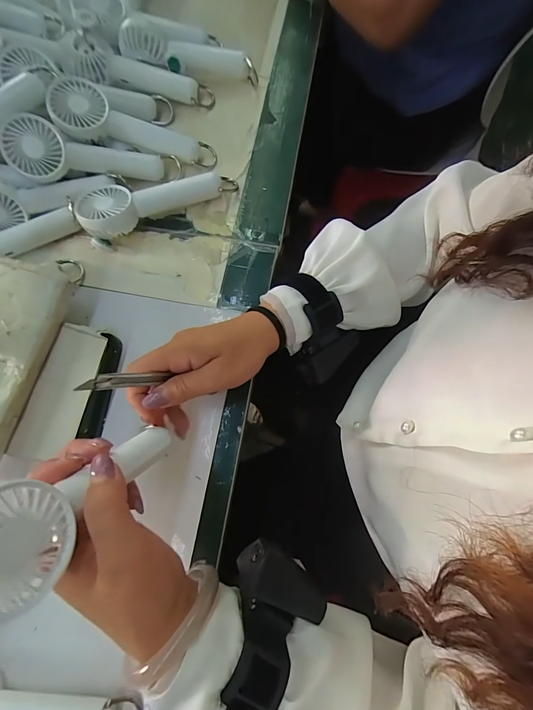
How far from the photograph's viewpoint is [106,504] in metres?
0.176

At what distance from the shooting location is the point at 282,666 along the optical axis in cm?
20.0

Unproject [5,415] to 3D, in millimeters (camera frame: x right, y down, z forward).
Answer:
(-214, 49, 267)

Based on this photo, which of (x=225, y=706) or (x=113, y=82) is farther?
(x=113, y=82)

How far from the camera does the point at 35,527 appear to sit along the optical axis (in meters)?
0.163

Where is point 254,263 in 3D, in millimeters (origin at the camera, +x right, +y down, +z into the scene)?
(-13, -98, 349)

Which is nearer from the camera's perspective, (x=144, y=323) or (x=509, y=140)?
(x=144, y=323)

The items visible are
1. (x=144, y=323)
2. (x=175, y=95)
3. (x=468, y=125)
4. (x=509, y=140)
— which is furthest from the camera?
(x=509, y=140)

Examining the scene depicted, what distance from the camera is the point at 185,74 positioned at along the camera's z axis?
0.387 meters

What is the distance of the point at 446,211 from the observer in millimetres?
296

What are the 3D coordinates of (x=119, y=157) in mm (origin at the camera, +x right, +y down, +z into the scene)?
(-156, -209, 345)

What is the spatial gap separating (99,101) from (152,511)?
0.406 meters

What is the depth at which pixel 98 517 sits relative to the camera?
17.3 cm

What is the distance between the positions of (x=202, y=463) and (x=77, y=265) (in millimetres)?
247

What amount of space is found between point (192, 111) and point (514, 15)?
0.452m

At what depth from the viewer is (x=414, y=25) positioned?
1.310 feet

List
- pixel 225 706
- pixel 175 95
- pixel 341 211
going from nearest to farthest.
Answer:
1. pixel 225 706
2. pixel 175 95
3. pixel 341 211

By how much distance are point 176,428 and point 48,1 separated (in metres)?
0.555

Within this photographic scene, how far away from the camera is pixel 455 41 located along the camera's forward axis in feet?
1.448

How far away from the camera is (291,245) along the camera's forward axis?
0.985 m

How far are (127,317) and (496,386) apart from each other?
12.68 inches

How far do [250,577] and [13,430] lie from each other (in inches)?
8.88

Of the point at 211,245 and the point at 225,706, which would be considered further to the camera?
the point at 211,245
